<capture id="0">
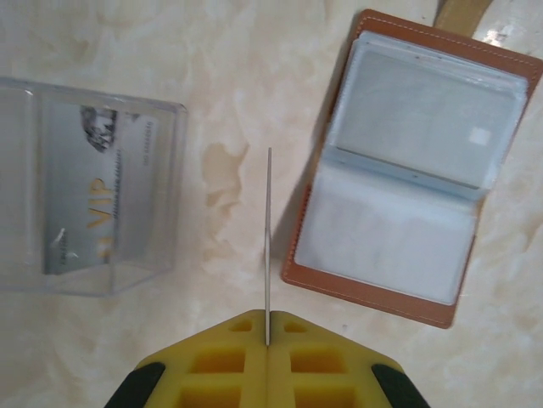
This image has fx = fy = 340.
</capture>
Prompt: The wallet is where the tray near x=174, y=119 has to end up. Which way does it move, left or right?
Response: right

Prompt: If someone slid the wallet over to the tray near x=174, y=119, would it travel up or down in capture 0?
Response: up

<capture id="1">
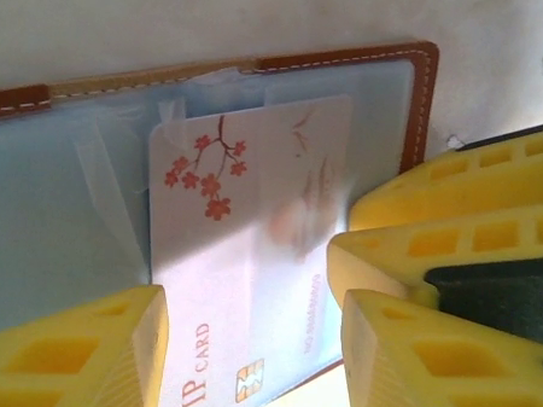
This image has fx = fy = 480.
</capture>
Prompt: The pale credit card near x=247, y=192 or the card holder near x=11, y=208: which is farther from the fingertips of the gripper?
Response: the card holder

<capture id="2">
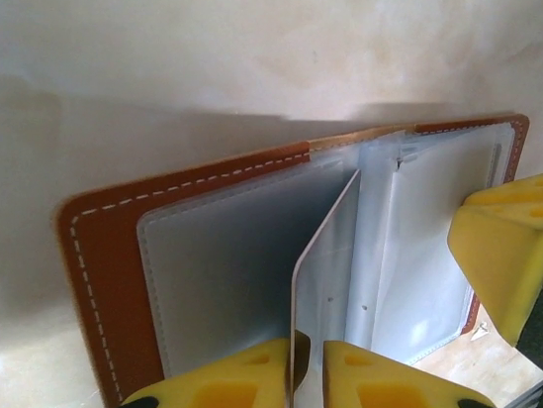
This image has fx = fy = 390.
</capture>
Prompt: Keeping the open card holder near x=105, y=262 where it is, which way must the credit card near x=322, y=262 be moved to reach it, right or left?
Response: left

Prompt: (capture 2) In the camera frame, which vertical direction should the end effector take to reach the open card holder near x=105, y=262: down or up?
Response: up

